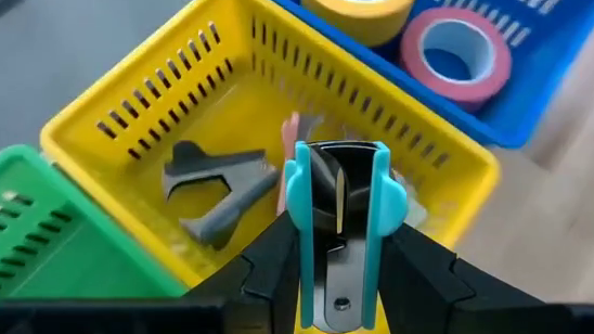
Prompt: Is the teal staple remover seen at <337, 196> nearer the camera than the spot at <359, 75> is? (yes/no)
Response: Yes.

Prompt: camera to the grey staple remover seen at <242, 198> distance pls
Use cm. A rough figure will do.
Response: 17 cm.

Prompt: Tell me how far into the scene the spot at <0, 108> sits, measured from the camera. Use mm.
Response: 211 mm.

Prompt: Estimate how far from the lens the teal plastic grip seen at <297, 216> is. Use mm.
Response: 84 mm.

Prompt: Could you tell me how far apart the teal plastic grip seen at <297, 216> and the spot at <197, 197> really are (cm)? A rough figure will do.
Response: 11 cm.

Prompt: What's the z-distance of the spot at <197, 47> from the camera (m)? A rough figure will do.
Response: 0.18 m.

